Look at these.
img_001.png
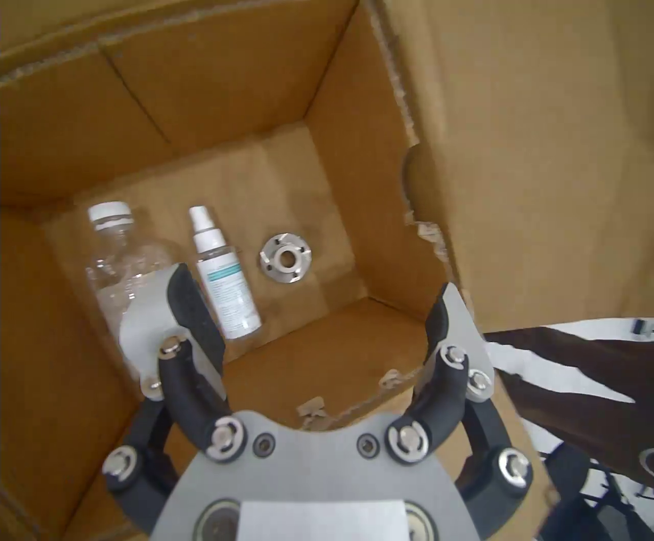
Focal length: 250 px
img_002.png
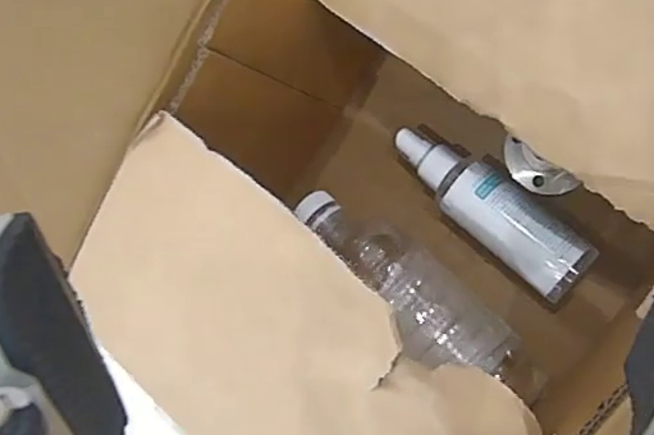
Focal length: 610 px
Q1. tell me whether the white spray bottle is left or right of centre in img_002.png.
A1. right

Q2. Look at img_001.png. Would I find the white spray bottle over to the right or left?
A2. left

